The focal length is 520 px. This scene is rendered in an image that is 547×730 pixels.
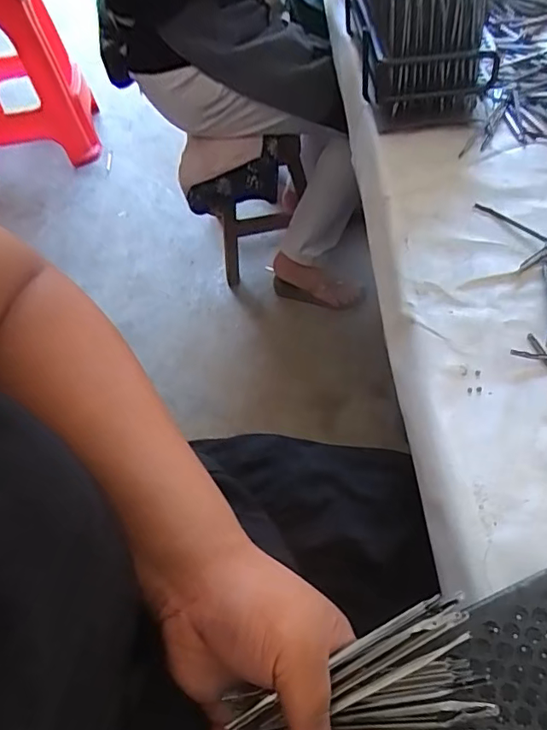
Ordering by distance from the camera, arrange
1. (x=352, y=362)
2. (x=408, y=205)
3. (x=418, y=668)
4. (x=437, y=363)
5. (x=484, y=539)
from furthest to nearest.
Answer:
(x=352, y=362) > (x=408, y=205) > (x=437, y=363) > (x=484, y=539) > (x=418, y=668)

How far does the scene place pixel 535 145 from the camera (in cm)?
69.7

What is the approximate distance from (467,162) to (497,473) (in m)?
0.436

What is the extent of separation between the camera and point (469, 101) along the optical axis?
71.4 centimetres

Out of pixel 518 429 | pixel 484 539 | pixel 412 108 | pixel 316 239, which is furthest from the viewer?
pixel 316 239

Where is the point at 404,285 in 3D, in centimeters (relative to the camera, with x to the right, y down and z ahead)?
(14.2, -7.8, 56.3)

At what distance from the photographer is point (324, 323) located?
48.66 inches

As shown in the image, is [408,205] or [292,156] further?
[292,156]

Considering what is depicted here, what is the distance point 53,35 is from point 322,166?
0.941 m

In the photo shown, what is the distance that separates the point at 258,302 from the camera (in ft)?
4.417

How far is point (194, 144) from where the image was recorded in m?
1.116

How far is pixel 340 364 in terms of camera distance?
1.125m

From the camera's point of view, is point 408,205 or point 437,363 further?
point 408,205

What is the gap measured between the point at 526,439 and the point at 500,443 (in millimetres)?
24

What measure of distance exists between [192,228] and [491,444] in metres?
1.205

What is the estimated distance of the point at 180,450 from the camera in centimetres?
29.3

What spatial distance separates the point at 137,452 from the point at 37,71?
5.157 ft

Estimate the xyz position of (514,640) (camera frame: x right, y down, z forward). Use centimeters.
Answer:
(12.0, 13.6, 22.2)

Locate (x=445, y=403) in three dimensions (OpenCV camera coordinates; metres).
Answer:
(0.156, 0.036, 0.453)

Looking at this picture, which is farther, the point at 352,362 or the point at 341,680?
the point at 352,362

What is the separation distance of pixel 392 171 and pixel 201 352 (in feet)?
2.262

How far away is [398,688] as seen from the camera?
0.215 m

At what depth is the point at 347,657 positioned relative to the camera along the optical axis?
0.749ft
